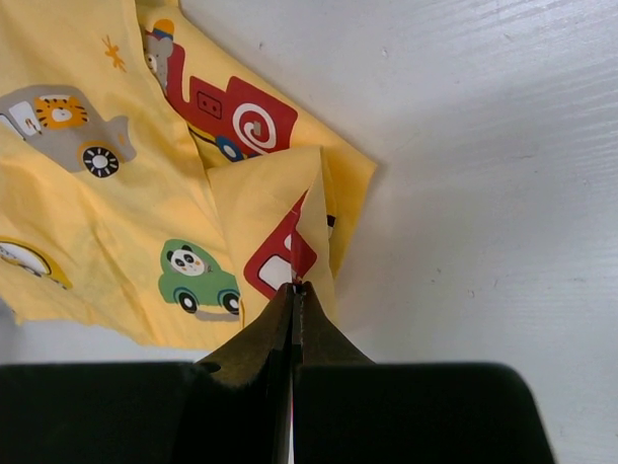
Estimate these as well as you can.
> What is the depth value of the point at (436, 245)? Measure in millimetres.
189 millimetres
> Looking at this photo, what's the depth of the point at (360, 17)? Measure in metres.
0.166 metres
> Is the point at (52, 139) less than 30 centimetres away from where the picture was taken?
yes
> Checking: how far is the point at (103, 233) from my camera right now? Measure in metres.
0.282 metres
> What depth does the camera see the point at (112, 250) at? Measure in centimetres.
28.7 centimetres
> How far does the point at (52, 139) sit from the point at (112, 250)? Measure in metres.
0.090 metres
